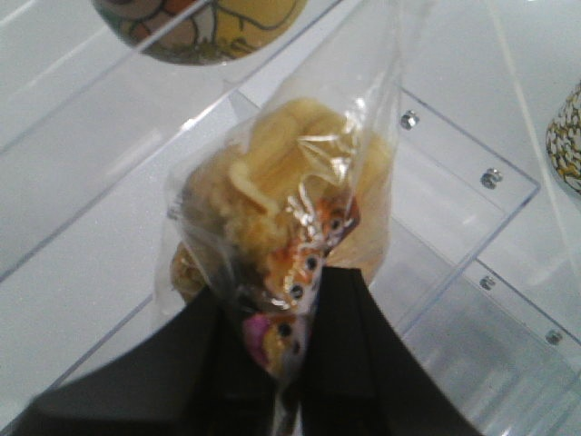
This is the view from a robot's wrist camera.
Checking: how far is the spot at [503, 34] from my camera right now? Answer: 14.5 inches
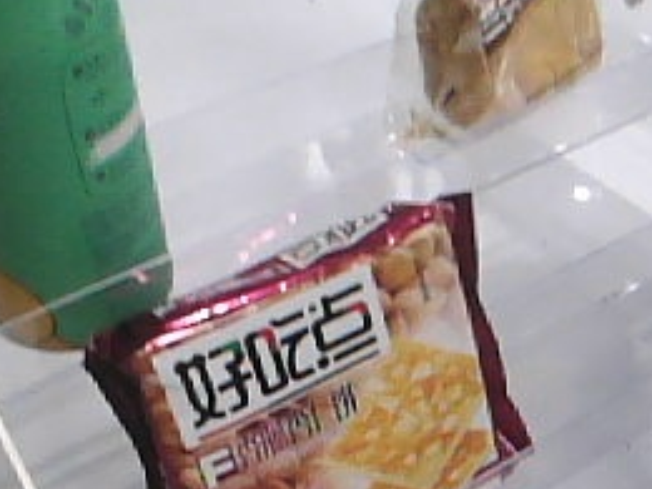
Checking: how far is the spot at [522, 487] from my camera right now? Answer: 19.3 inches
